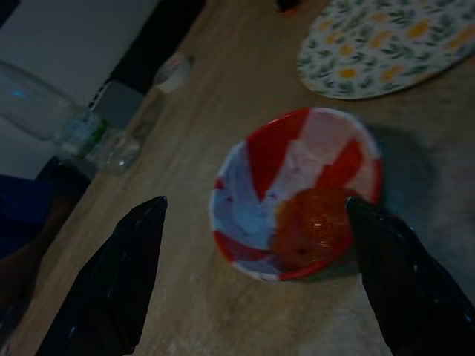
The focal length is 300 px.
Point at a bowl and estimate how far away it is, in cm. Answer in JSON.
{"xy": [314, 147], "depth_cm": 23.6}
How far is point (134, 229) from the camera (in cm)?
8.3
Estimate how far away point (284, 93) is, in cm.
34.5
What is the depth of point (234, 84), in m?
0.43
